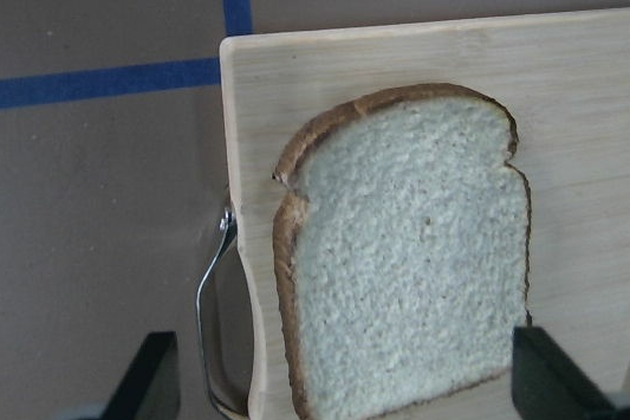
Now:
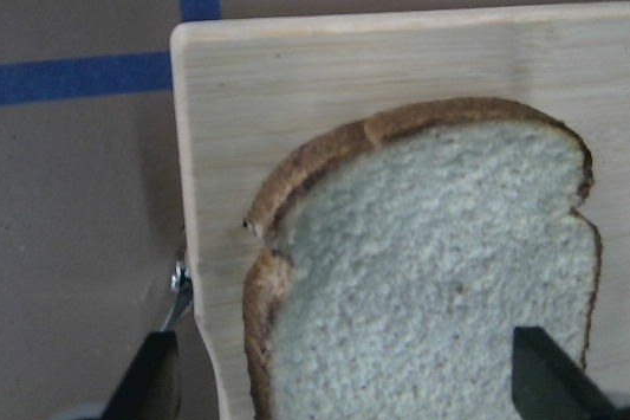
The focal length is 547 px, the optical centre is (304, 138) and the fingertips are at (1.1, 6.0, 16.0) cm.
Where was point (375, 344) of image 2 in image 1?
[369, 265]
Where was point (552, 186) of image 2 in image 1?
[489, 144]
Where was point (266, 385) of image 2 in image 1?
[292, 292]
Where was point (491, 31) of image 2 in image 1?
[440, 36]
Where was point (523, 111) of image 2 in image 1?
[463, 91]
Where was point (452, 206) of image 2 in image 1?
[418, 159]
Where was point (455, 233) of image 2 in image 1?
[422, 179]
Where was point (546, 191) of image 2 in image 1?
[485, 148]
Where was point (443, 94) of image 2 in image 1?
[410, 81]
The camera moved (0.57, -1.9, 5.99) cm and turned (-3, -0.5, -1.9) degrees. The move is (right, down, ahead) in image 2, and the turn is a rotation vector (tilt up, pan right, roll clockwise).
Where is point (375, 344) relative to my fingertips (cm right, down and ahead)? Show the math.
In image 1: (369, 265)
Lens distortion: small
With the camera's turn undone = (369, 265) rotated by (3, 0.5, 1.9) degrees = (369, 237)
Disparity in y = 237 - 344 = -107 px
Pixels from centre = 237 - 138 = 99 px
Depth = (focal length * move down - pixels from centre * move ahead) / disparity = (547 * (-1.9) - 99 * 5.99) / (-107) = (-1039.3 - 593.01) / (-107) = -1632.31 / (-107) = 15.3 cm
Right of the camera = (x - centre x) * depth / focal length = (375 - 304) * 15.3 / 547 = 2.0 cm
Down from the camera = (y - centre y) * depth / focal length = (344 - 138) * 15.3 / 547 = 5.8 cm
From the fingertips = (right, down, depth) - fingertips = (2.0, 5.8, 15.3) - (1.1, 6.0, 16.0) = (0.9, -0.2, -0.7) cm
Between the fingers? yes
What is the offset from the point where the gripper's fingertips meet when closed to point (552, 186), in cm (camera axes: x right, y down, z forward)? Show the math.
In image 1: (489, 144)
Lens distortion: small
With the camera's turn undone = (489, 144) rotated by (3, 0.5, 1.9) degrees = (495, 122)
Disparity in y = 122 - 186 = -64 px
Pixels from centre = 122 - 138 = -16 px
Depth = (focal length * move down - pixels from centre * move ahead) / disparity = (547 * (-1.9) - (-16) * 5.99) / (-64) = (-1039.3 - (-95.84)) / (-64) = -943.46 / (-64) = 14.7 cm
Right of the camera = (x - centre x) * depth / focal length = (552 - 304) * 14.7 / 547 = 6.7 cm
Down from the camera = (y - centre y) * depth / focal length = (186 - 138) * 14.7 / 547 = 1.3 cm
From the fingertips = (right, down, depth) - fingertips = (6.7, 1.3, 14.7) - (1.1, 6.0, 16.0) = (5.6, -4.7, -1.3) cm
Between the fingers? no
